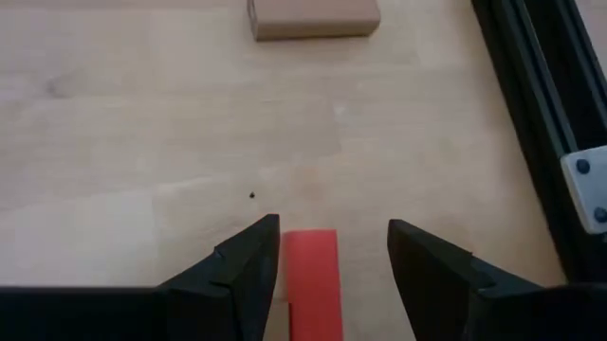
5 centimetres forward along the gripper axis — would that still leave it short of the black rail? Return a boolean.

true

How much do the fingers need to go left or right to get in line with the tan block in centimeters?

0.6 centimetres left

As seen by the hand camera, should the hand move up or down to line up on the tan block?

up

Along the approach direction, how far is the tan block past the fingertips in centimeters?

10.5 centimetres

